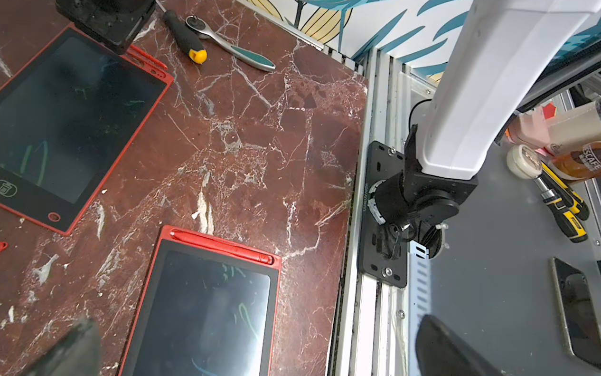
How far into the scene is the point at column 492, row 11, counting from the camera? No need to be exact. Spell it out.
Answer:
two hundred twenty-one millimetres
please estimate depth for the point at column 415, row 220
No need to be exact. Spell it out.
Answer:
four hundred fifty-nine millimetres
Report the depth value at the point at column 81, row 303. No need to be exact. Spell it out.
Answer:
two hundred eighty-six millimetres
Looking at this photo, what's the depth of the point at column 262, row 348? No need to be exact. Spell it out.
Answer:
three hundred fifty-three millimetres
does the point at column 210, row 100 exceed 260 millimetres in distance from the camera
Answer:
yes
